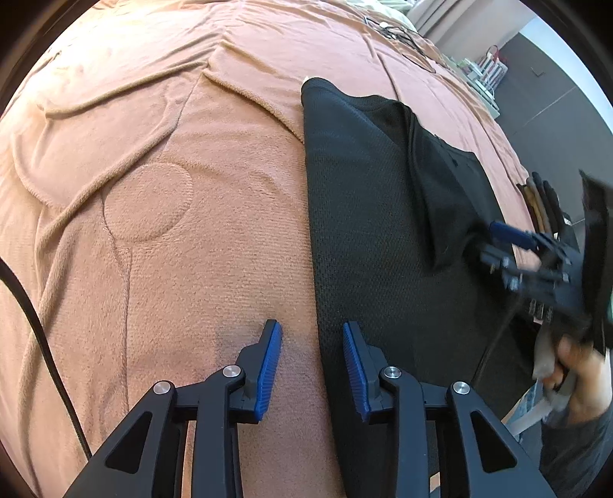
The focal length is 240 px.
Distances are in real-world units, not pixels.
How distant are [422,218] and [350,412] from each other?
13.4 centimetres

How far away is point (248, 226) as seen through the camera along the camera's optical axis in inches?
4.51

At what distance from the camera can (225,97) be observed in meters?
0.137

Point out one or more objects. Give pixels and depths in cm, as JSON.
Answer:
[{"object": "black garment", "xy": [368, 215], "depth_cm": 13.7}]

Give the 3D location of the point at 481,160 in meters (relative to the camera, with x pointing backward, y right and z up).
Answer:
(-0.272, 0.277, 0.165)

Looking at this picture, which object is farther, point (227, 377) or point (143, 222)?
point (143, 222)

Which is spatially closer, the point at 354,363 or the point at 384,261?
the point at 354,363

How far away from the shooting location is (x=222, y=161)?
4.72 inches

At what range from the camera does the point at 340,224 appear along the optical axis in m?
0.129

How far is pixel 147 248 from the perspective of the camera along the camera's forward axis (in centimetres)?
9.4

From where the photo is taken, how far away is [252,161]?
12.7 cm

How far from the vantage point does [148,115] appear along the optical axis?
111mm

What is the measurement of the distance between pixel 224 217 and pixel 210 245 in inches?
0.65

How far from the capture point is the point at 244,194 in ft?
0.391

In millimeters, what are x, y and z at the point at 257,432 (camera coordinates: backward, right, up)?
(-86, -23, -79)

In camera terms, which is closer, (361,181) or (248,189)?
(248,189)

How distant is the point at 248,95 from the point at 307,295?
15.1 cm

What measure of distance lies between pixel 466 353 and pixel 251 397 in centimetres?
16.2
